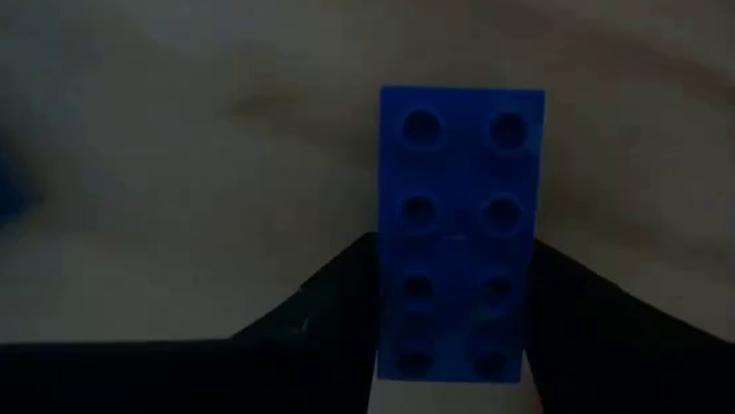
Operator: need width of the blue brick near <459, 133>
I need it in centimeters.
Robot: Close to 3.2 centimeters.
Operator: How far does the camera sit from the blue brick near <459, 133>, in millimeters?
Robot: The blue brick near <459, 133> sits about 85 millimeters away.
